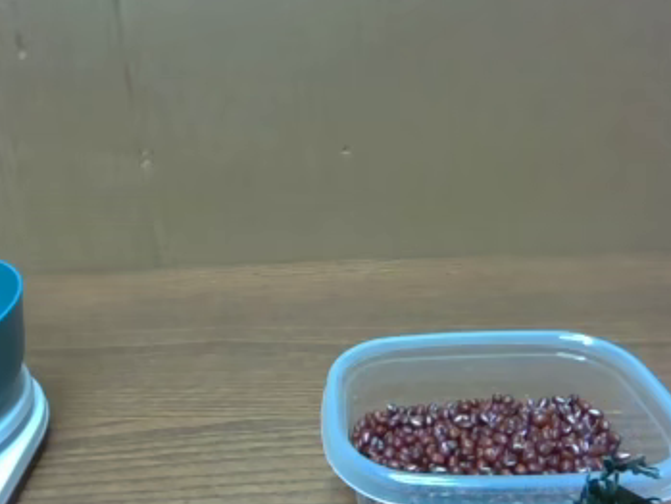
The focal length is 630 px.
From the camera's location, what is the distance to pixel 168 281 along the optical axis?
23.86 inches

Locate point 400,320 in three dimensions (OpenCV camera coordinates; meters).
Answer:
(0.052, 0.056, 0.519)

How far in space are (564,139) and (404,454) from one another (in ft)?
1.262

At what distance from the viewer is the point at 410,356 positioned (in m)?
0.346

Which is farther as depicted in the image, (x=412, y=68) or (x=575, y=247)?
(x=575, y=247)

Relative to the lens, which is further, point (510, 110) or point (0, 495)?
point (510, 110)

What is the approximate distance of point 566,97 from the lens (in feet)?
1.883

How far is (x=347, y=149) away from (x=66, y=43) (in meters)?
0.271

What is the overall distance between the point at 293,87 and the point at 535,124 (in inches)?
8.61

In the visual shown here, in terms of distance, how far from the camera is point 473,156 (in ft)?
1.951

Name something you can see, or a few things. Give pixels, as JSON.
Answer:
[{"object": "clear tub", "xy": [506, 447]}]

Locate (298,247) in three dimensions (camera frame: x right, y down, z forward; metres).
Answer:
(-0.038, -0.004, 0.629)

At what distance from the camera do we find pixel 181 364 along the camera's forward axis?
46.7 cm

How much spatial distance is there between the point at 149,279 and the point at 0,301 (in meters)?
0.223

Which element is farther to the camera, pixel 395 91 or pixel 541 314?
pixel 395 91

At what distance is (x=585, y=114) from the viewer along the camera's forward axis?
580mm

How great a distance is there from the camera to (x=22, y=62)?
55.1cm

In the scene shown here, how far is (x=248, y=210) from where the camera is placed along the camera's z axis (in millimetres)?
613
